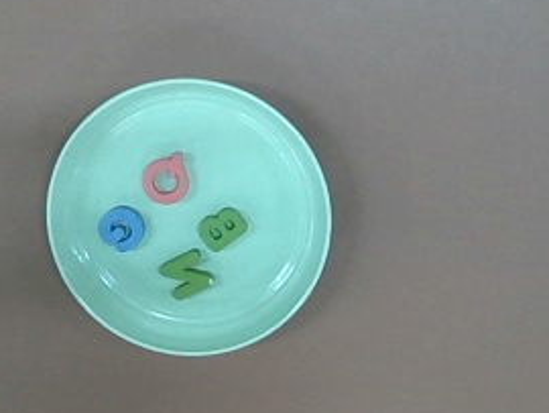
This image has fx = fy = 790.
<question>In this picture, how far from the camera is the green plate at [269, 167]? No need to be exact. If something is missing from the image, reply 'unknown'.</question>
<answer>56 cm.</answer>
